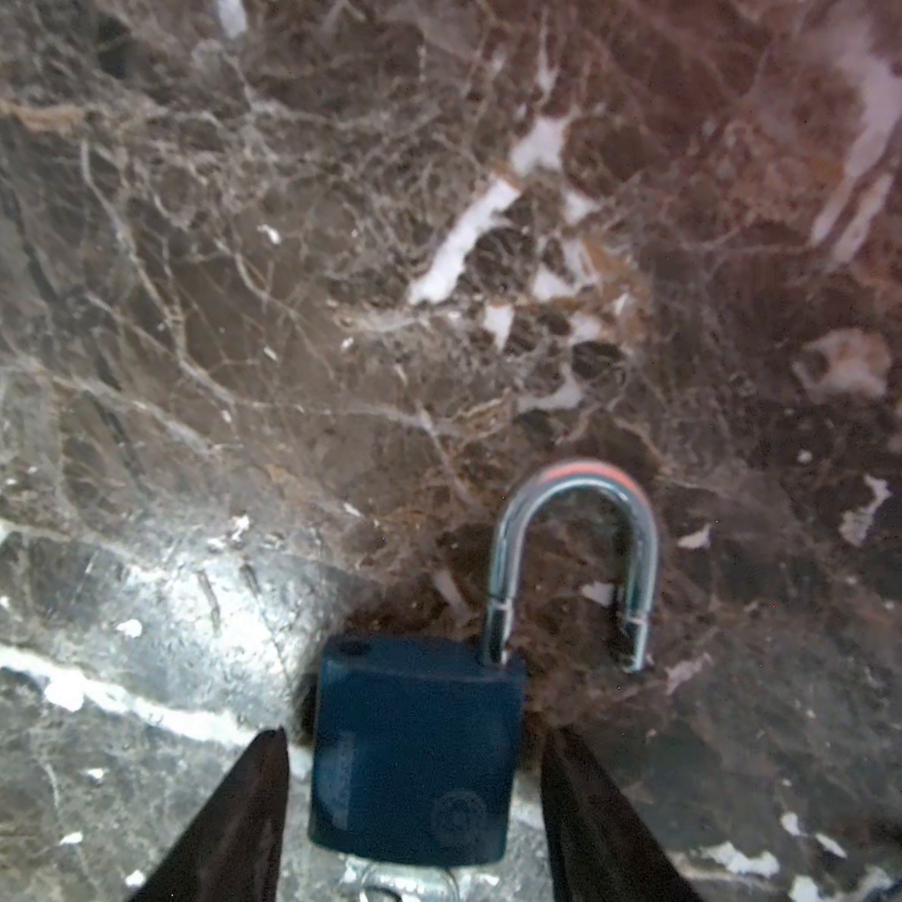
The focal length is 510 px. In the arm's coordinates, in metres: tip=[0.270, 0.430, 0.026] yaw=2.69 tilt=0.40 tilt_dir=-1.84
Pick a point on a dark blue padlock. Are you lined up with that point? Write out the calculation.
Dark blue padlock: at (414, 750)
Spot straight below the gripper: (405, 757)
Error right in the picture ≈ 0.001 m
Error up in the picture ≈ 0.004 m
Picture right, in the arm's axes = (cos(yaw), sin(yaw)) = (cos(2.69), sin(2.69)) = (-0.900, 0.436)
Picture up, in the arm's axes = (-sin(yaw), cos(yaw)) = (-0.436, -0.900)
Move = error right · picture right + error up · picture up = 0.001 · (-0.900, 0.436) + 0.004 · (-0.436, -0.900) = (-0.003, -0.003) m
New position = tip + move = (0.270, 0.430) + (-0.003, -0.003) = (0.267, 0.427) m
Length of the move = √((-0.003)² + (-0.003)²) = 0.004 m
Lined up (within 0.02 m)? 0.004 < 0.02, so yes
